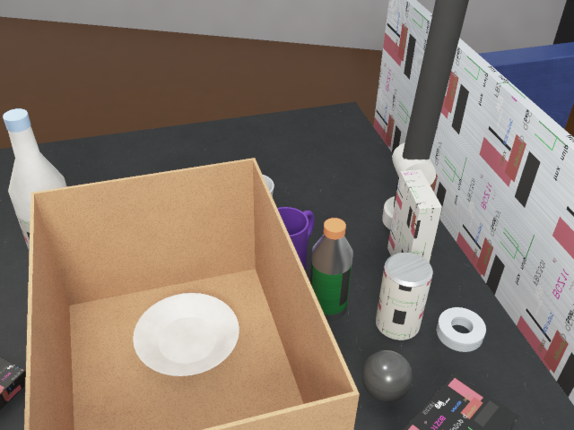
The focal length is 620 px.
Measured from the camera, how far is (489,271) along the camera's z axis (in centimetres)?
109.9

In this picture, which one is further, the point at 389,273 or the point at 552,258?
the point at 552,258

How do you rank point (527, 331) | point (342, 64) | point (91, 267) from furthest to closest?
point (342, 64) > point (527, 331) > point (91, 267)

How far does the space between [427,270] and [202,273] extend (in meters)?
0.354

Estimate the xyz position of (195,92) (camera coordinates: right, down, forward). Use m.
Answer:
(-0.431, -0.579, 2.934)

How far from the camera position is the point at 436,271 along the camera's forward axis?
1.018m

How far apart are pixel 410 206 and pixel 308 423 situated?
42.7cm

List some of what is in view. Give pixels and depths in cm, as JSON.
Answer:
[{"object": "bottle", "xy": [332, 269], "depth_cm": 86.3}, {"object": "can", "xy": [403, 296], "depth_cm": 84.5}]

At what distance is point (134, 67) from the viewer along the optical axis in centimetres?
311.7

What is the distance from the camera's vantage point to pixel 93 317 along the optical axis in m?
0.928

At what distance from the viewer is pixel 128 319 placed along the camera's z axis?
3.040 ft

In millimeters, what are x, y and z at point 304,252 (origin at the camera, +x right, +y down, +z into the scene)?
(28, 59, 982)

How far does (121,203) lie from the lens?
85.4 centimetres

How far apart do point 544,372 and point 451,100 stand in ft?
1.653

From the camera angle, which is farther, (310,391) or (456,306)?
(456,306)

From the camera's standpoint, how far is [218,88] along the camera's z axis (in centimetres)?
297.1

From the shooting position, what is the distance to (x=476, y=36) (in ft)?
10.421

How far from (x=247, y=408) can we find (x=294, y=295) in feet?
0.577
